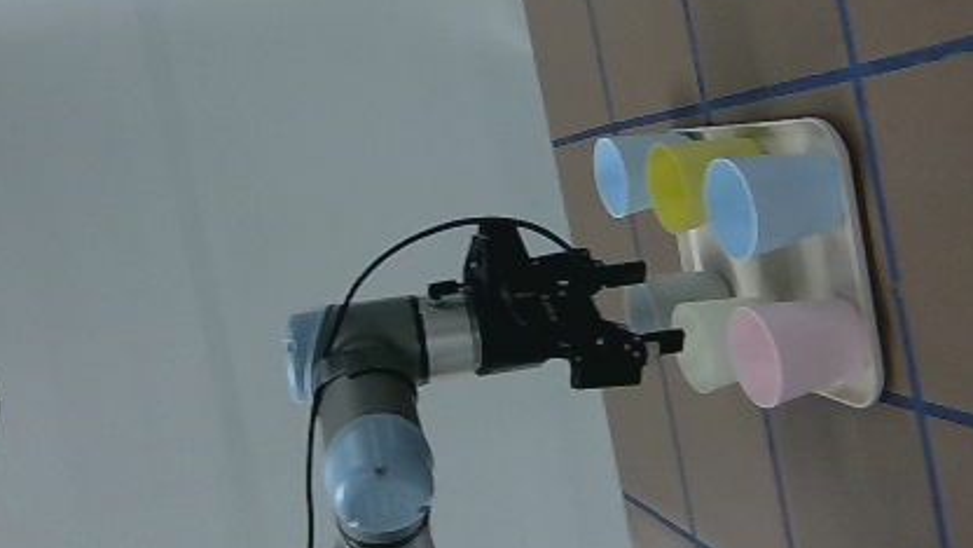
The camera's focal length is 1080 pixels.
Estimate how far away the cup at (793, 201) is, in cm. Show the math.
Real size ≈ 9.7 cm
Endpoints: (709, 213), (844, 195)
Size in the image = √((844 − 709)² + (213 − 195)²) = 136 px
Depth = focal length × real size ÷ size in the image = 1080 × 9.7 ÷ 136 = 77.0 cm
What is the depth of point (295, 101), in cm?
160.1
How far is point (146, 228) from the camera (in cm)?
155.9
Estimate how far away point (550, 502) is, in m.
1.638
